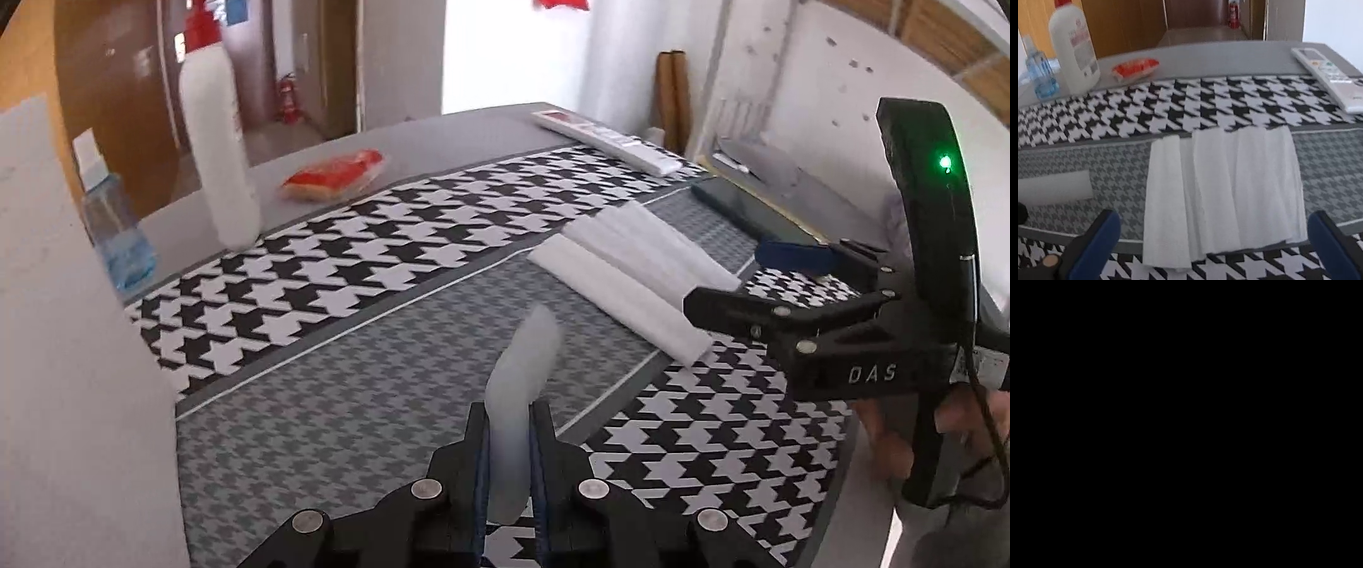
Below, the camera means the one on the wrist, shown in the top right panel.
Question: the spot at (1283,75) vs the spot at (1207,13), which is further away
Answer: spot at (1207,13)

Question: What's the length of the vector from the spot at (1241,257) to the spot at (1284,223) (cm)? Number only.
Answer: 3.7

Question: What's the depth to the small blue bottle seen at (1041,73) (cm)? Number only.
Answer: 34.2

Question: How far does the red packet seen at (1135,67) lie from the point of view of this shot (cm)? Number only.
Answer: 32.2

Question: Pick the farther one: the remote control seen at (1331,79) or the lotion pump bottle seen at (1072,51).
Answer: lotion pump bottle

